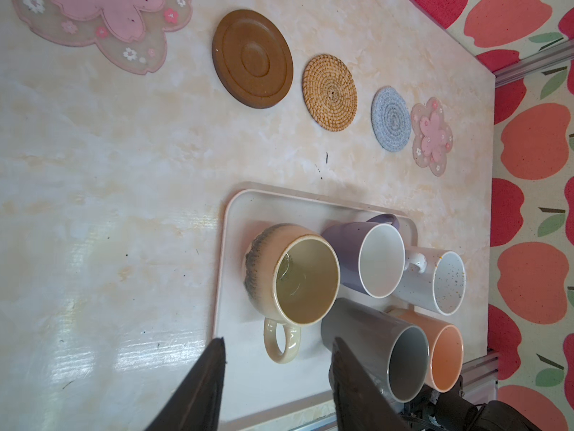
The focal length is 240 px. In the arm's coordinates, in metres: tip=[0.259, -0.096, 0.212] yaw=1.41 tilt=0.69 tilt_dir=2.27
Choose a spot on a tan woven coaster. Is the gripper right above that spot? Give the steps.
Tan woven coaster: at (329, 92)
Spot straight below the gripper: (189, 266)
Error right in the image: about 0.202 m
Error up in the image: about 0.232 m
Image right, in the arm's axes = (cos(yaw), sin(yaw)) = (cos(1.41), sin(1.41)) = (0.160, 0.987)
Image up, in the arm's axes = (-sin(yaw), cos(yaw)) = (-0.987, 0.160)
Move = error right * image right + error up * image up = 0.202 * (0.160, 0.987) + 0.232 * (-0.987, 0.160) = (-0.197, 0.236) m
New position = tip + move = (0.259, -0.096) + (-0.197, 0.236) = (0.062, 0.140) m
Distance to move = sqrt((-0.197)^2 + 0.236^2) = 0.307 m
Lined up (within 0.02 m)? 0.307 >= 0.02, so no
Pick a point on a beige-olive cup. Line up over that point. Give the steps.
Beige-olive cup: at (310, 271)
Spot straight below the gripper: (189, 266)
Error right in the image: about 0.132 m
Error up in the image: about -0.011 m
Image right, in the arm's axes = (cos(yaw), sin(yaw)) = (cos(1.41), sin(1.41)) = (0.160, 0.987)
Image up, in the arm's axes = (-sin(yaw), cos(yaw)) = (-0.987, 0.160)
Move = error right * image right + error up * image up = 0.132 * (0.160, 0.987) + (-0.011) * (-0.987, 0.160) = (0.032, 0.129) m
New position = tip + move = (0.259, -0.096) + (0.032, 0.129) = (0.291, 0.033) m
Distance to move = sqrt(0.032^2 + 0.129^2) = 0.133 m
Lined up before the move (within 0.02 m)? 0.133 >= 0.02, so no
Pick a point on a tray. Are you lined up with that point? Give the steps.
Tray: at (267, 389)
Spot straight below the gripper: (189, 266)
Error right in the image: about 0.098 m
Error up in the image: about -0.159 m
Image right, in the arm's axes = (cos(yaw), sin(yaw)) = (cos(1.41), sin(1.41)) = (0.160, 0.987)
Image up, in the arm's axes = (-sin(yaw), cos(yaw)) = (-0.987, 0.160)
Move = error right * image right + error up * image up = 0.098 * (0.160, 0.987) + (-0.159) * (-0.987, 0.160) = (0.173, 0.071) m
New position = tip + move = (0.259, -0.096) + (0.173, 0.071) = (0.432, -0.025) m
Distance to move = sqrt(0.173^2 + 0.071^2) = 0.187 m
Lined up (within 0.02 m)? 0.187 >= 0.02, so no
